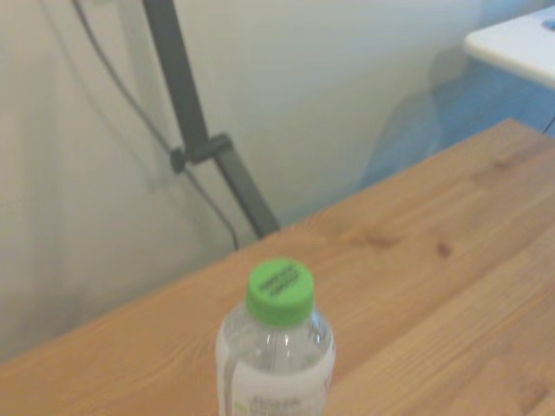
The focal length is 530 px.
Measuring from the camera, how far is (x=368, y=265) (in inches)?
20.13

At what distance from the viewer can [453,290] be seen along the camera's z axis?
0.491 meters

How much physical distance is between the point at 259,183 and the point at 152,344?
1.800 ft

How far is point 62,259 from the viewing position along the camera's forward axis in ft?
2.472

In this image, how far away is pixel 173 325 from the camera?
1.466 ft

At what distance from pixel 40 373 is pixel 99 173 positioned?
35.5 centimetres

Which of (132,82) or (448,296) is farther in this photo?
(132,82)

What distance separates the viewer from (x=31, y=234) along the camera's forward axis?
0.700 m

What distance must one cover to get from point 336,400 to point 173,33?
36.5 cm

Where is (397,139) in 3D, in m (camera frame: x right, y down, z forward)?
(0.268, -0.156, 1.176)

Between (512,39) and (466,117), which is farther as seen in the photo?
(466,117)

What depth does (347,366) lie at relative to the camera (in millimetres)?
425

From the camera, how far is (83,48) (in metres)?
0.609

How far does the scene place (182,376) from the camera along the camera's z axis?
0.411 metres

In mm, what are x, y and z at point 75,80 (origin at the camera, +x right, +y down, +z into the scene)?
(-232, -152, 624)

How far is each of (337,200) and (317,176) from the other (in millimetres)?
121

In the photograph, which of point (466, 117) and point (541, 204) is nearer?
point (541, 204)
